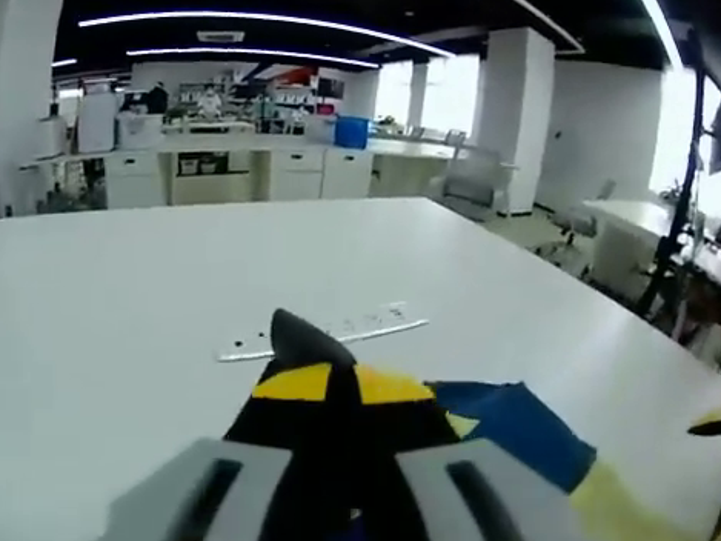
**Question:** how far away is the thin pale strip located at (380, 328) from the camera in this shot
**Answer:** 0.45 meters

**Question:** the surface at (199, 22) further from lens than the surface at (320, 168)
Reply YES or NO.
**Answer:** YES

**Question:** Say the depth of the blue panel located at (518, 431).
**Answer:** 0.28 meters

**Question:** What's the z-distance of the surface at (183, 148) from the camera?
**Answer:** 1.84 meters

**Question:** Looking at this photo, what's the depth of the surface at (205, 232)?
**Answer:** 0.65 meters

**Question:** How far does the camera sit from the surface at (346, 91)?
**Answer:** 5.17 meters

